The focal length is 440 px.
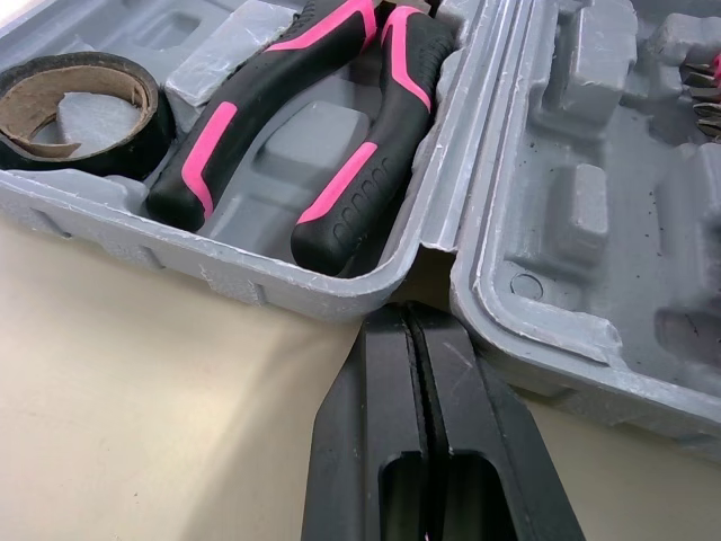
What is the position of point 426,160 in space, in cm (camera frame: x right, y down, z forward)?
(1.4, -2.5, 9.7)

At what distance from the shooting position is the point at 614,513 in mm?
79

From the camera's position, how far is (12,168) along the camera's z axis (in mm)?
95

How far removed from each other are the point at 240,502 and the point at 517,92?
114 mm

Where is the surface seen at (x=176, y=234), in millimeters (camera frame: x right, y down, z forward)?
(-36, -8, 84)

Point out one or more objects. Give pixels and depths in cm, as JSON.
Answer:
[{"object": "tape roll", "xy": [107, 152], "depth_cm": 9.7}, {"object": "pliers", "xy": [377, 135], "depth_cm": 10.2}]

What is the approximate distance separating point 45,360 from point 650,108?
175 millimetres

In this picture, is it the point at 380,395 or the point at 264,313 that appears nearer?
the point at 380,395

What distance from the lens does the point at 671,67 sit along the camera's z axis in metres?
0.14

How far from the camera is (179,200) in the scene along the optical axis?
91mm

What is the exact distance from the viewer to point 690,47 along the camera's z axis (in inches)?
5.52

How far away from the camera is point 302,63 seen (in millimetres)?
118

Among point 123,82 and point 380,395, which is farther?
point 123,82

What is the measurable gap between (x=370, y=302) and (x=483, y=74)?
0.232ft

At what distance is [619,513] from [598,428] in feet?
0.05

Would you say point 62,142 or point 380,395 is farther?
point 62,142

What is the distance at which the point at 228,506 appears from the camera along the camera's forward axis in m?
0.08

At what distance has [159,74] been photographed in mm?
118
